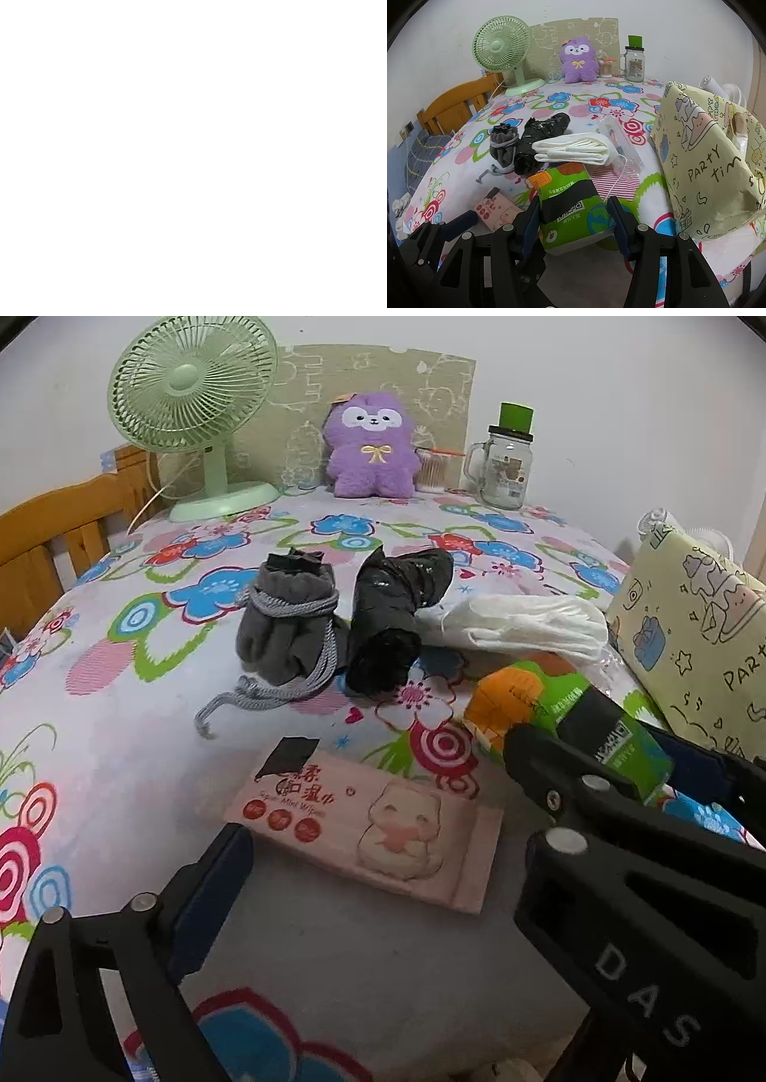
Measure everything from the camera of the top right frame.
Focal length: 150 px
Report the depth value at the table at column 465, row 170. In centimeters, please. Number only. 20.6
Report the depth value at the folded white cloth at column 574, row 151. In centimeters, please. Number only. 12.8
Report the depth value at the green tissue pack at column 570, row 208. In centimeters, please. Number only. 10.0
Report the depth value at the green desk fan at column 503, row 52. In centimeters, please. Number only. 32.0
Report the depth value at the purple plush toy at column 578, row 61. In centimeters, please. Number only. 43.2
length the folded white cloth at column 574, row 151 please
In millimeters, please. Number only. 80
